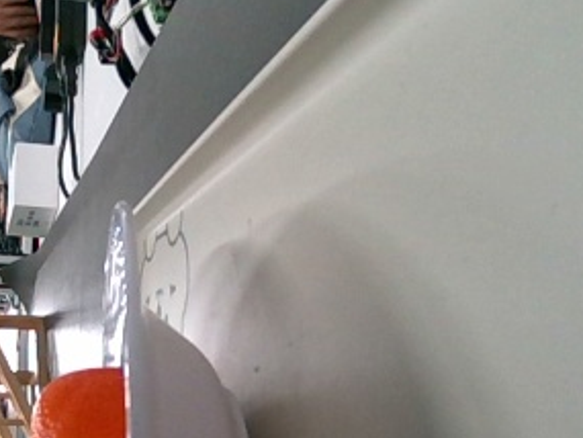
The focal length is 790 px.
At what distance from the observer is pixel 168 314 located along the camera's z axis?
14.00 inches

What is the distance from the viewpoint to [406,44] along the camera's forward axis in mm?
172

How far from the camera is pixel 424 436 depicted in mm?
150

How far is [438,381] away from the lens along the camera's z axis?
0.485 feet

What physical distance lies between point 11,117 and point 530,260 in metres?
1.223

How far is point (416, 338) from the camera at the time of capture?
0.512 feet

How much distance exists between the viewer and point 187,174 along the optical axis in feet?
1.052

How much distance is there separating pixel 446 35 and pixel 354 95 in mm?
38

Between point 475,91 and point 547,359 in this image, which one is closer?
point 547,359

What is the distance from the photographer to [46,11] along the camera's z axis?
94.2 centimetres

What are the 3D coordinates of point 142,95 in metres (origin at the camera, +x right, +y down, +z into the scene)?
(-0.093, -0.076, 0.495)

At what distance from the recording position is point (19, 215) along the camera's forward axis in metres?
1.139

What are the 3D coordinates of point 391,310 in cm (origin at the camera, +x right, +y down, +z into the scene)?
(2.0, 1.9, 16.7)

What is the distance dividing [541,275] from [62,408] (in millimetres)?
135

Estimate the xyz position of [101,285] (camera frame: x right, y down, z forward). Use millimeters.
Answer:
(-150, 52, 612)

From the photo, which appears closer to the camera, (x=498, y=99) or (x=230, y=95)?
(x=498, y=99)

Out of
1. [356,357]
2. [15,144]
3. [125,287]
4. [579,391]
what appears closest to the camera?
[579,391]

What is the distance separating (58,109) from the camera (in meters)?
1.080

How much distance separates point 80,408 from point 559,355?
13.1 centimetres

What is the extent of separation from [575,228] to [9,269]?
147.0 cm

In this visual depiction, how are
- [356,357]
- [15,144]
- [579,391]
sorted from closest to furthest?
[579,391] → [356,357] → [15,144]

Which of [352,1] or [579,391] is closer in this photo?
[579,391]

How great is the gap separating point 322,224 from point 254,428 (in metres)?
0.072
